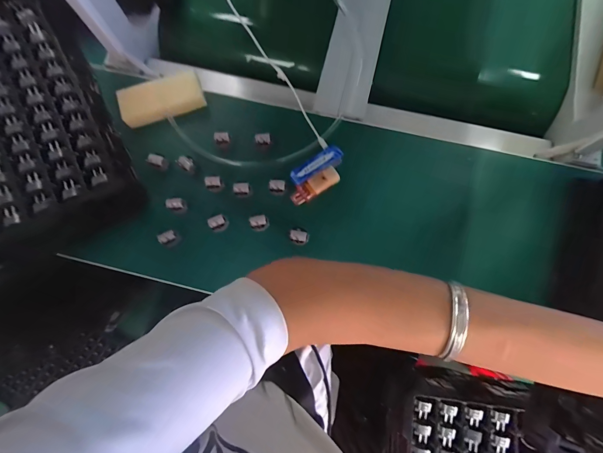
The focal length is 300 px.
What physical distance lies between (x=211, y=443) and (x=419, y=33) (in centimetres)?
62.1

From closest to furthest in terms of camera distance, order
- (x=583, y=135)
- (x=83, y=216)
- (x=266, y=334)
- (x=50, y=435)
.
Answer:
(x=50, y=435) → (x=266, y=334) → (x=83, y=216) → (x=583, y=135)

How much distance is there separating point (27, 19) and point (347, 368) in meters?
0.87

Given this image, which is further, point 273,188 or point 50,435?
point 273,188

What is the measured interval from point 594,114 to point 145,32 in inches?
27.03

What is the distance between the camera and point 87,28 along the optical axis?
1.295ft

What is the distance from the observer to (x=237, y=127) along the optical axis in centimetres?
47.5

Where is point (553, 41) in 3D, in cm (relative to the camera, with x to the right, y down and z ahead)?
(42.4, -31.0, 50.5)

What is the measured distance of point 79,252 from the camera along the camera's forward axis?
433 mm

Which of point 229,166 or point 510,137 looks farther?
point 510,137

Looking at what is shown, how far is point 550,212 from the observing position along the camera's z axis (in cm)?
41.0

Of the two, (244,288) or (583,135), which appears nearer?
(244,288)

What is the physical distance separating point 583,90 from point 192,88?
60.2 centimetres

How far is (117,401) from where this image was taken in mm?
140

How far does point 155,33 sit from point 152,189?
11.17 inches

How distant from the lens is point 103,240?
1.437 feet

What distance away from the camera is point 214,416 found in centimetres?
16.9

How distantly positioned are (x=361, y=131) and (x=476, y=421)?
0.48 m

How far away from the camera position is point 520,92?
520 millimetres

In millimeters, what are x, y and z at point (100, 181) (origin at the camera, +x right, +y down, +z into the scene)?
(-268, -60, 401)

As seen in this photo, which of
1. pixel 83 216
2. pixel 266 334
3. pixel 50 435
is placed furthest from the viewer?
pixel 83 216

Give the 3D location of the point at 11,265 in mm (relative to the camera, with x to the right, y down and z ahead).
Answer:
(-388, 52, 403)

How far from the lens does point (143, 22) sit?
475 millimetres
